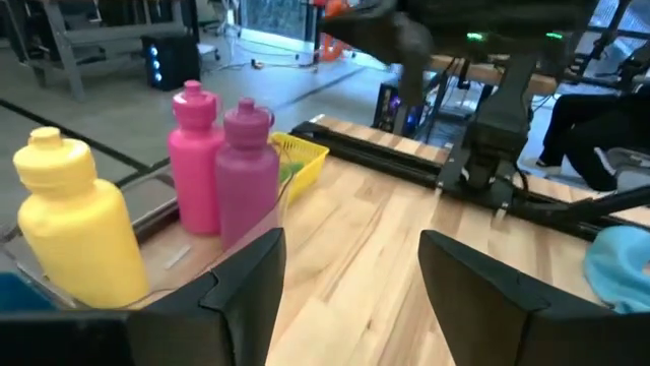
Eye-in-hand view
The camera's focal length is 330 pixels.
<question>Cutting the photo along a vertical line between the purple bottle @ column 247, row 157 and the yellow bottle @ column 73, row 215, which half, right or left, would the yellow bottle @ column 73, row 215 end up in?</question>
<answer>left</answer>
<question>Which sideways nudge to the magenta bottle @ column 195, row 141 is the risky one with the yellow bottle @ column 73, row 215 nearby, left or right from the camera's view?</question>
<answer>left</answer>
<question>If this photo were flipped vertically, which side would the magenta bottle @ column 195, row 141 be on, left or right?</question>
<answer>left</answer>
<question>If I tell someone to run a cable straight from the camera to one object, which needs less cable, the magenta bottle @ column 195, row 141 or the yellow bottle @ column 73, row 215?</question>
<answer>the yellow bottle</answer>
